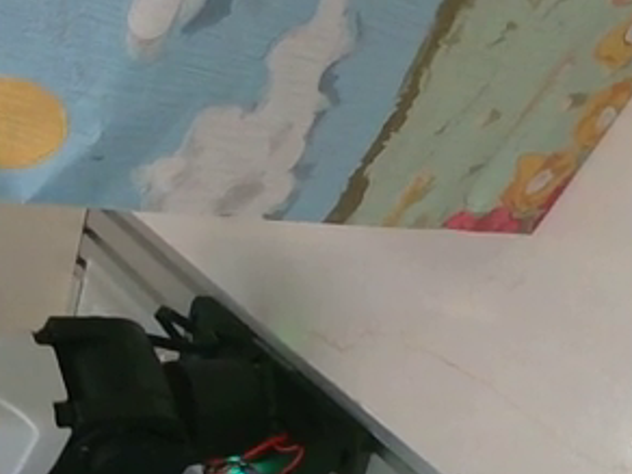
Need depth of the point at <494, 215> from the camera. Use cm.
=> About 36.2 centimetres.
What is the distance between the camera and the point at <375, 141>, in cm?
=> About 28.8 centimetres.
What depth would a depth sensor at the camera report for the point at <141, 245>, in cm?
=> About 70.2 centimetres.
